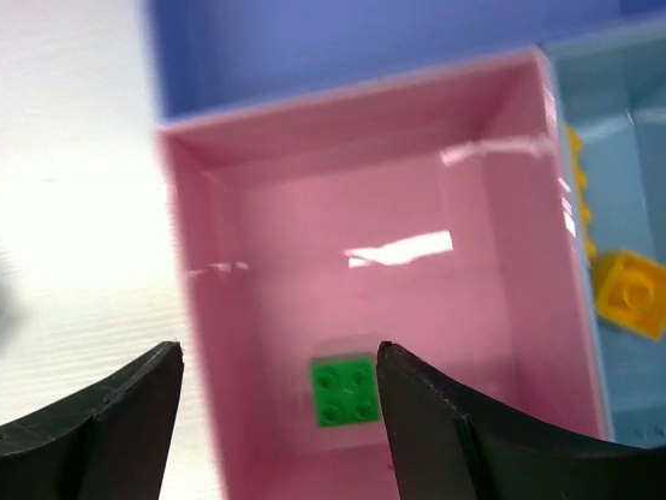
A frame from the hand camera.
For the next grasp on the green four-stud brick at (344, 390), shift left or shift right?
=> Going by the photo, right.
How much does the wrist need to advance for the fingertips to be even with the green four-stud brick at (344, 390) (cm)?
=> The green four-stud brick at (344, 390) is 3.6 centimeters ahead.
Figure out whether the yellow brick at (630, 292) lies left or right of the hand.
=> I'd say right.
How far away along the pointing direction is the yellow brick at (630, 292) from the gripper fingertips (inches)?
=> Something like 2.3 inches.
